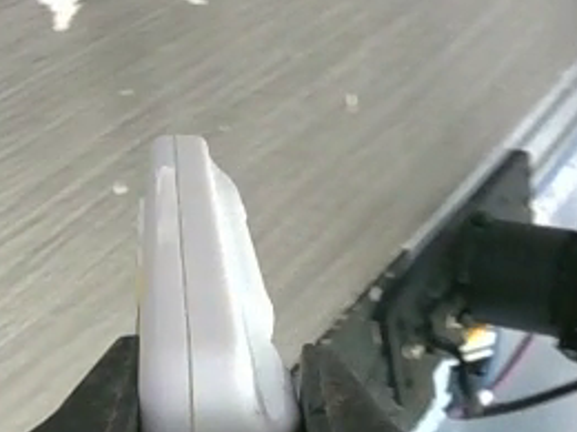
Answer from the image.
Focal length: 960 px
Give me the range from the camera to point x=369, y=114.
0.471 m

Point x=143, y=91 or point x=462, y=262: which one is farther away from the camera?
point x=462, y=262

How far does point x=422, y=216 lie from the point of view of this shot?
0.537 m

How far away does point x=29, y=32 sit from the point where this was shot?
0.288 m

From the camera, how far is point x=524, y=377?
0.659 m

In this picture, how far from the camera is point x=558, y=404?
0.770 m

